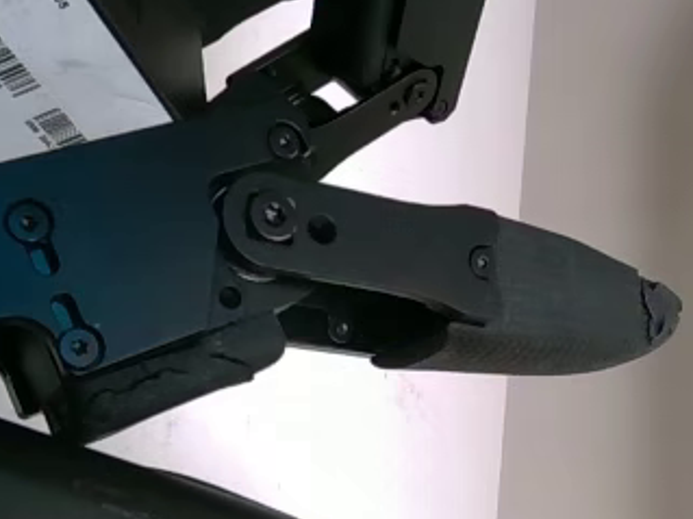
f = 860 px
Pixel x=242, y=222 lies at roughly 3.4in from the camera.
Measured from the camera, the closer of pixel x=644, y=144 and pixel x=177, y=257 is pixel x=177, y=257.
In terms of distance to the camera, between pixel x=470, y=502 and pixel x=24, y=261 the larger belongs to pixel x=470, y=502.
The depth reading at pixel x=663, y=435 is 25.3in.
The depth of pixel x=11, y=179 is 3.1in.
